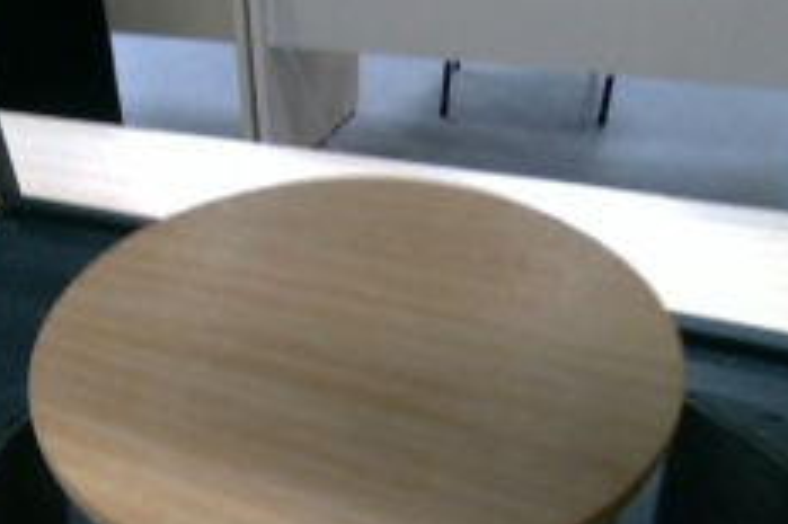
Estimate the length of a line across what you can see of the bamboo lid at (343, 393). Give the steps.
Actual size ≈ 6.2 cm
Edge pixels: (32, 393), (681, 393)
Apparent size = 681 − 32 = 649 px
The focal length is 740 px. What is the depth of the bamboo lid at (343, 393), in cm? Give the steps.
Distance = focal length × actual size ÷ apparent size = 740 × 6.2 ÷ 649 = 7.1 cm
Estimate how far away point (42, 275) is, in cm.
25.6
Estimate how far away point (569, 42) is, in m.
1.317
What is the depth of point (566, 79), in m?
2.237
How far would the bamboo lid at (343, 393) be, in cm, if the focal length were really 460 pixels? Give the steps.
Distance = focal length × actual size ÷ apparent size = 460 × 6.2 ÷ 649 = 4.4 cm
